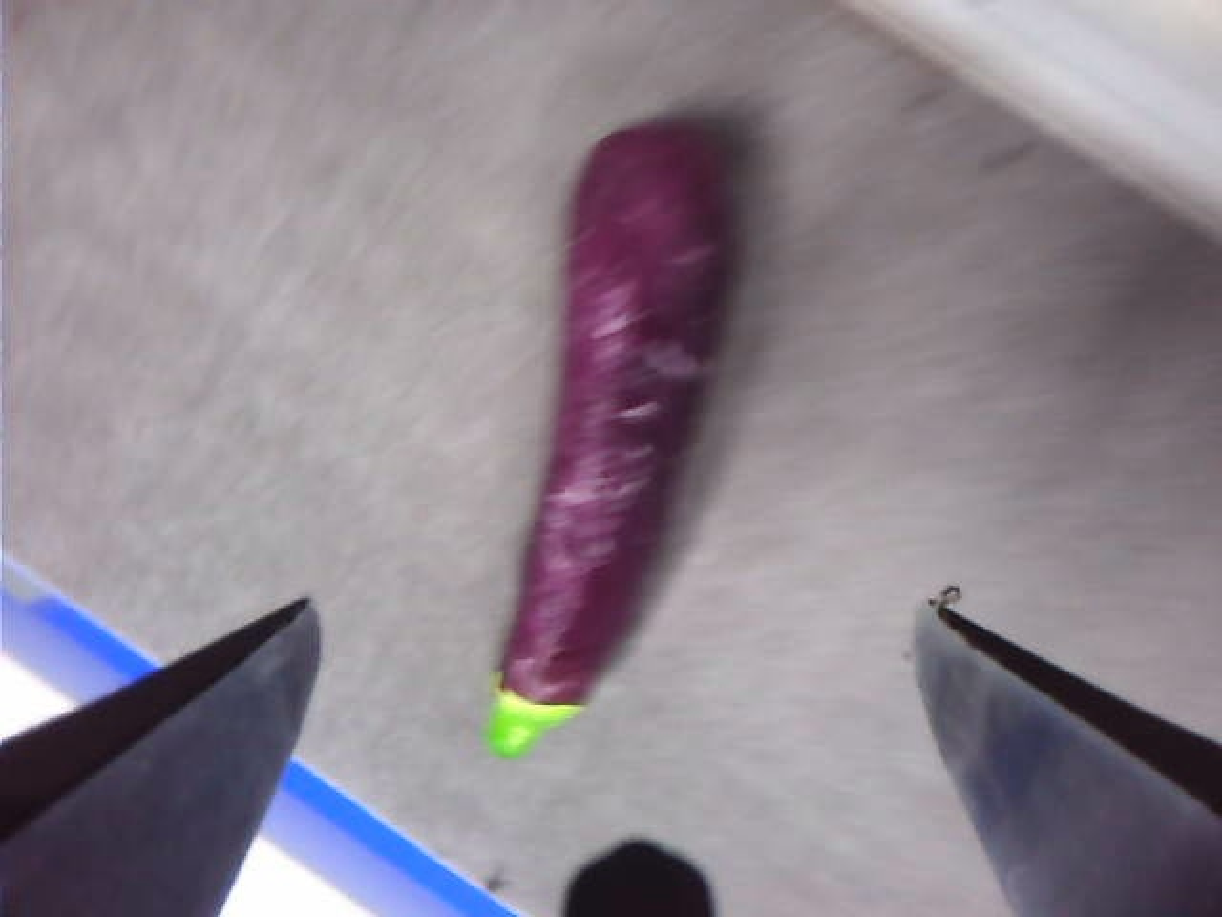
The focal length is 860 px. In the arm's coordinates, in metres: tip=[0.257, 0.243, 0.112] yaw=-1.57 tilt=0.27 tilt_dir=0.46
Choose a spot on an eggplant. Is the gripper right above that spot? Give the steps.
Eggplant: at (621, 430)
Spot straight below the gripper: (664, 519)
Offset right in the picture ≈ -0.009 m
Offset up in the picture ≈ 0.023 m
Picture right, in the arm's axes = (cos(yaw), sin(yaw)) = (cos(-1.57), sin(-1.57)) = (0.001, -1.000)
Picture up, in the arm's axes = (-sin(yaw), cos(yaw)) = (1.000, 0.001)
Move = offset right × picture right + offset up × picture up = -0.009 × (0.001, -1.000) + 0.023 × (1.000, 0.001) = (0.023, 0.009) m
Goal = tip + move = (0.257, 0.243) + (0.023, 0.009) = (0.280, 0.252) m
Distance to move = √(0.023² + 0.009²) = 0.025 m
Lined up (within 0.02 m)? 0.025 ≥ 0.02, so no
